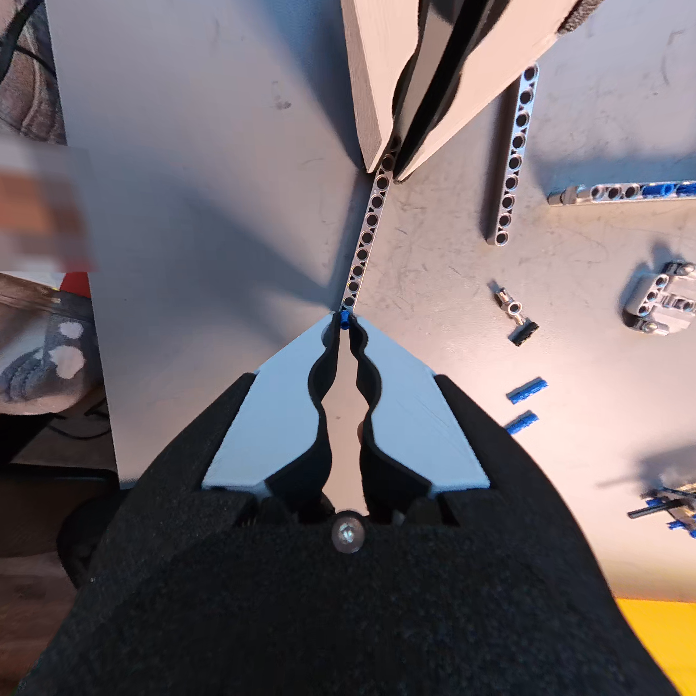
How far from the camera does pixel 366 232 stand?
145 mm

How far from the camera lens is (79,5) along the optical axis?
110 millimetres

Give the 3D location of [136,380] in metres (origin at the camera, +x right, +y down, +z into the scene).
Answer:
(-0.120, 0.018, 0.166)

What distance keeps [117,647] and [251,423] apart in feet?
0.143

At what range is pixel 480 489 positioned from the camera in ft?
0.209

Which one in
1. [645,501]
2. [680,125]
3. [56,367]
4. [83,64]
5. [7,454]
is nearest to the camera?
[83,64]

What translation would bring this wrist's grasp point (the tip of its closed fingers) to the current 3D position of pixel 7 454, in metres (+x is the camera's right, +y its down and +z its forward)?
(-0.306, 0.110, 0.110)

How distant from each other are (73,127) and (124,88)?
28 millimetres

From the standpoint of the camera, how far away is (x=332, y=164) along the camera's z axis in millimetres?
135

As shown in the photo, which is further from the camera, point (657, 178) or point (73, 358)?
point (73, 358)

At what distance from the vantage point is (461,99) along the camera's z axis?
0.097 m

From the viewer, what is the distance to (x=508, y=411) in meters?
0.191

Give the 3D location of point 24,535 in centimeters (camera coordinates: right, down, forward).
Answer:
(-27.1, 15.7, 24.5)

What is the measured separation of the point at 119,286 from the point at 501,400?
0.227 m

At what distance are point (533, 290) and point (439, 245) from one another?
6.1 centimetres

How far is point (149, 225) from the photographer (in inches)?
5.47

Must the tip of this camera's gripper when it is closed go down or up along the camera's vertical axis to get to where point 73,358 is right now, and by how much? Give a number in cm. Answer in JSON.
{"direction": "down", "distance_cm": 2.0}

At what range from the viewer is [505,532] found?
0.184 feet

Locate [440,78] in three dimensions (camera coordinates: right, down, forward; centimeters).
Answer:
(3.1, -9.0, 9.8)

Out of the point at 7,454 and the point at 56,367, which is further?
the point at 7,454

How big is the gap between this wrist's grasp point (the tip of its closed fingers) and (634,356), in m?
0.181

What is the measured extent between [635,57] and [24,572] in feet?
6.690

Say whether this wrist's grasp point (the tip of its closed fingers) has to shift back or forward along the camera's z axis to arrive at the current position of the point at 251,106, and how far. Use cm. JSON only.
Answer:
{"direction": "back", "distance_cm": 2.7}

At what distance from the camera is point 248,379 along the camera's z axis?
9.4 centimetres

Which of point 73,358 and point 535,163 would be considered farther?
point 73,358

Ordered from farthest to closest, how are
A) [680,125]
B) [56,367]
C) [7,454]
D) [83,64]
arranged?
[7,454] > [56,367] > [680,125] > [83,64]

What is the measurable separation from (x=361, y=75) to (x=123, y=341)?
0.538 ft
